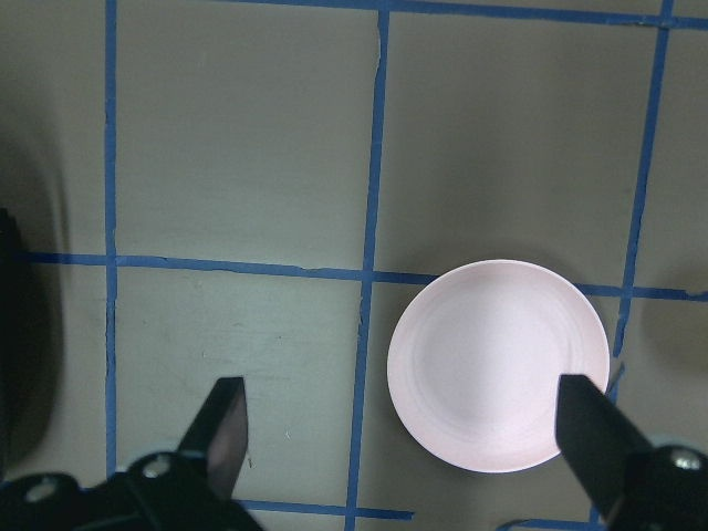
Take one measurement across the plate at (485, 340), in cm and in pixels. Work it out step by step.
Actual size ~ 19.8 cm
Edge pixels: (430, 452), (558, 275)
Apparent size = sqrt((558 - 430)**2 + (452 - 275)**2) = 218 px
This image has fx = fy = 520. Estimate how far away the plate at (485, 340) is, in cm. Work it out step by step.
Depth = focal length * actual size / apparent size = 520 * 19.8 / 218 = 47.2 cm
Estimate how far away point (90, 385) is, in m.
0.50
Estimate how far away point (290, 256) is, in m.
0.48
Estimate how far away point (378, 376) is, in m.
0.49
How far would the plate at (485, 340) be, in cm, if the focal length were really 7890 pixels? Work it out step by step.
Depth = focal length * actual size / apparent size = 7890 * 19.8 / 218 = 716.6 cm
